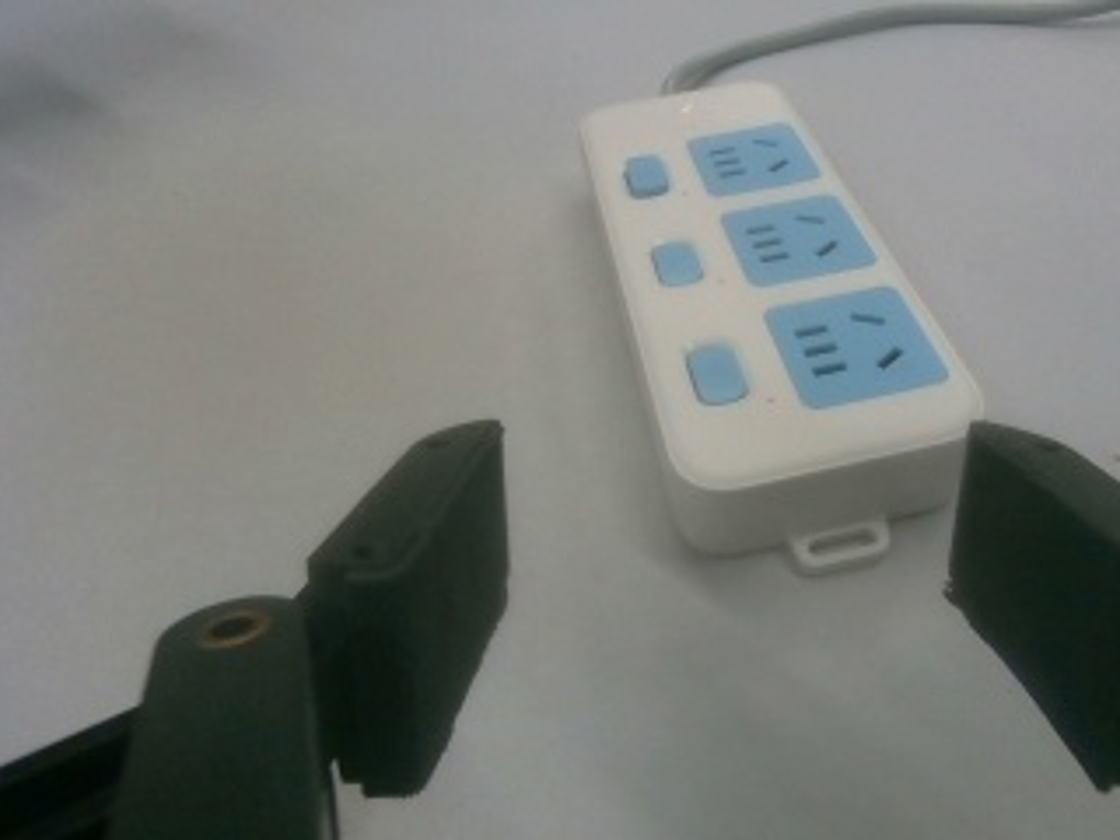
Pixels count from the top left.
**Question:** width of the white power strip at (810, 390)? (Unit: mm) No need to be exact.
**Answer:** 69 millimetres, roughly.

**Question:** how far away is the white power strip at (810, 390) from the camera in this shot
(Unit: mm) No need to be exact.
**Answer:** The camera is 170 millimetres from the white power strip at (810, 390).

